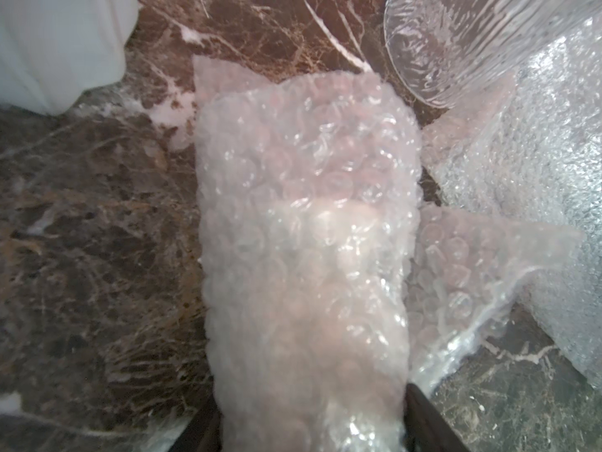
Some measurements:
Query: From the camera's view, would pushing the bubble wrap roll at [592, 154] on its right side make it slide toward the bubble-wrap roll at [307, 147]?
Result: yes
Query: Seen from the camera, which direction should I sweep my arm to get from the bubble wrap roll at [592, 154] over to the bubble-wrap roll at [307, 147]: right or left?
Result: left
